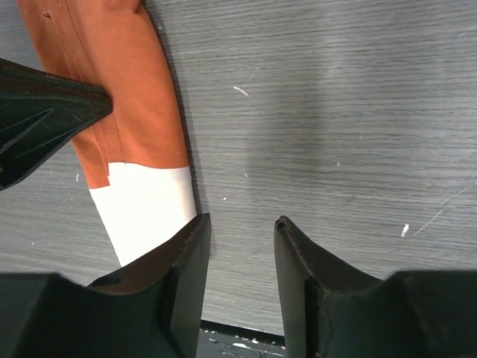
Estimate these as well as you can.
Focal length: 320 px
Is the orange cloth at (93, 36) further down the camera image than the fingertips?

No.

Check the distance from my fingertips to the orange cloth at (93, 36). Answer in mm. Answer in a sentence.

The distance from the fingertips to the orange cloth is 138 millimeters.

